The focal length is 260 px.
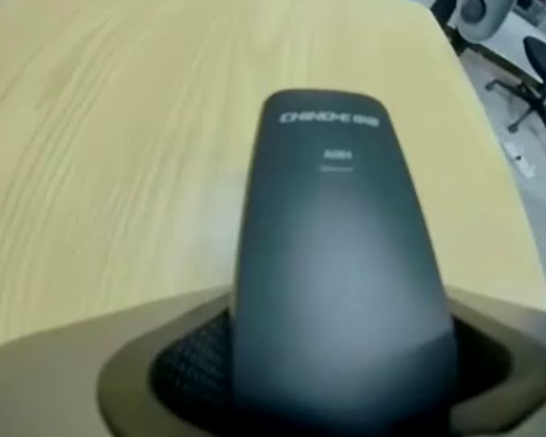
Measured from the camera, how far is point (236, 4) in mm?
207

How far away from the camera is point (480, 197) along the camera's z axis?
14.2 cm

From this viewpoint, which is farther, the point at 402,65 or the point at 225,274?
the point at 402,65

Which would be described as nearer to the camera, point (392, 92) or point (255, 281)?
point (255, 281)

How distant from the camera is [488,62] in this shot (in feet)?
4.47

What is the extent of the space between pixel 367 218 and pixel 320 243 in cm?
1.7

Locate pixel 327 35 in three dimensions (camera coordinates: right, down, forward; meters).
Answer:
(0.043, -0.160, 0.195)

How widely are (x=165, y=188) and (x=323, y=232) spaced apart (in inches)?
3.59

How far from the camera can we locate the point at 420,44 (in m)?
0.20

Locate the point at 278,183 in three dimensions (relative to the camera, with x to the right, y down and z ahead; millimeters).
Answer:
(2, -12, 89)

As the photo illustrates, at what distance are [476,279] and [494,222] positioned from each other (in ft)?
0.15

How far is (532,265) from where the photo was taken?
0.409 ft

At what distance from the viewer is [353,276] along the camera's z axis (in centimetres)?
7.6

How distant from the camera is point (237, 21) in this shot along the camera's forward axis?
19.5cm

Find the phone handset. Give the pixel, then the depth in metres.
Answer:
[341, 267], 0.077 metres

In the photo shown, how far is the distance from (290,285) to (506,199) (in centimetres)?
17.1

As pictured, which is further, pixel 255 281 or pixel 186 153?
pixel 186 153

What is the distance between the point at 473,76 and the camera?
1275 mm
